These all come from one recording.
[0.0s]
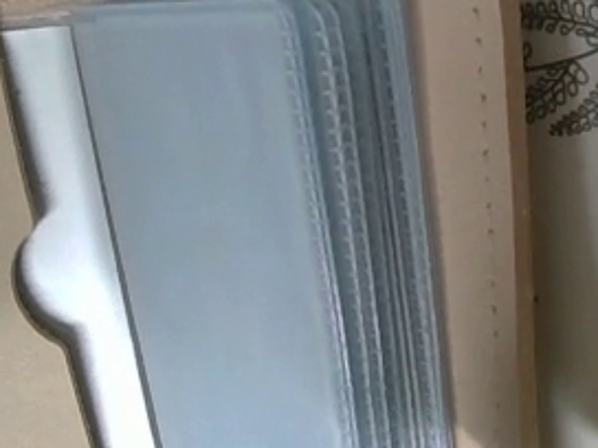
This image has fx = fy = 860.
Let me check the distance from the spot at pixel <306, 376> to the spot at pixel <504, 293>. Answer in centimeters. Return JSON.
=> {"answer_cm": 3.1}
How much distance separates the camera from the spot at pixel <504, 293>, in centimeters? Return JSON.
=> {"answer_cm": 9.4}
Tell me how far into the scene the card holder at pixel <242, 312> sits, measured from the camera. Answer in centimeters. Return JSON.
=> {"answer_cm": 12.0}
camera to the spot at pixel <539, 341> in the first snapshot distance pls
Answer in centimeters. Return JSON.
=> {"answer_cm": 9.9}
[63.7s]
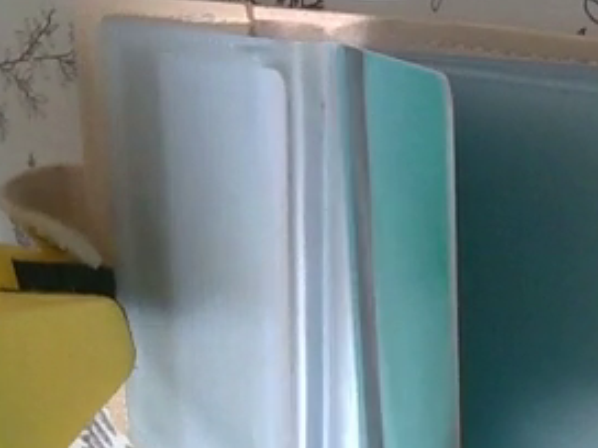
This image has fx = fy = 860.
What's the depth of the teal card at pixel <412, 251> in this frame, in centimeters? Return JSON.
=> {"answer_cm": 12.9}
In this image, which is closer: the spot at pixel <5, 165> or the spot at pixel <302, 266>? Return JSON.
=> {"answer": "spot at pixel <302, 266>"}
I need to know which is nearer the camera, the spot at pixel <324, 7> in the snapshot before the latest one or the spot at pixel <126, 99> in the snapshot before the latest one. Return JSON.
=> {"answer": "spot at pixel <324, 7> in the snapshot before the latest one"}
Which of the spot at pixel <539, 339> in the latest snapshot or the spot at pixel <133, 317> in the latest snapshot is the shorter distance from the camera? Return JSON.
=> {"answer": "spot at pixel <539, 339> in the latest snapshot"}
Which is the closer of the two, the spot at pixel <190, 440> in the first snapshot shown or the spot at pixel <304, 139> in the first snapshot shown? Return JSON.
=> {"answer": "spot at pixel <304, 139> in the first snapshot shown"}
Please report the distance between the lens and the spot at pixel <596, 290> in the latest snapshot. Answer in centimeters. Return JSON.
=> {"answer_cm": 10.9}
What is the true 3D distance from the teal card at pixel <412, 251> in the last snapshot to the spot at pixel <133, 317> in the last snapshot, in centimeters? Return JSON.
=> {"answer_cm": 9.0}
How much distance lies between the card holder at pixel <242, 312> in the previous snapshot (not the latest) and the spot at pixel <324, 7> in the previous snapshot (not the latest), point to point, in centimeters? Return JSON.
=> {"answer_cm": 4.7}
